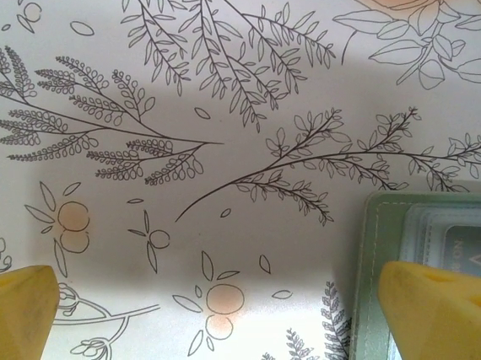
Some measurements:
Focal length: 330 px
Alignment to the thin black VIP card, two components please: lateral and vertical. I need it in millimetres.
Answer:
Move 76 millimeters right and 5 millimeters up to align with the thin black VIP card.
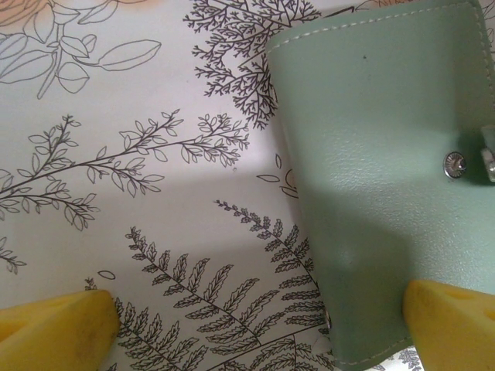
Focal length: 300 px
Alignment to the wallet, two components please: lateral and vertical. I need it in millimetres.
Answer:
Move 37 millimeters right and 59 millimeters up to align with the wallet.
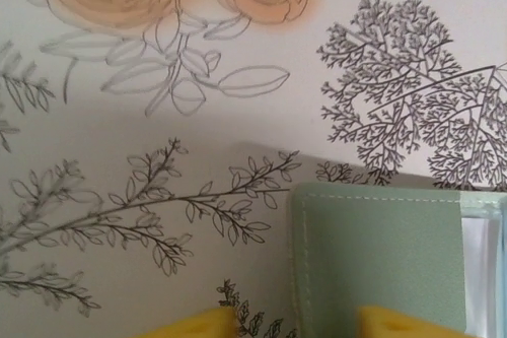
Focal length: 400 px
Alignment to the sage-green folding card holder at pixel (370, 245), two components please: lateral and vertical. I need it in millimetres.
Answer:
Move 20 millimeters right and 10 millimeters up to align with the sage-green folding card holder.
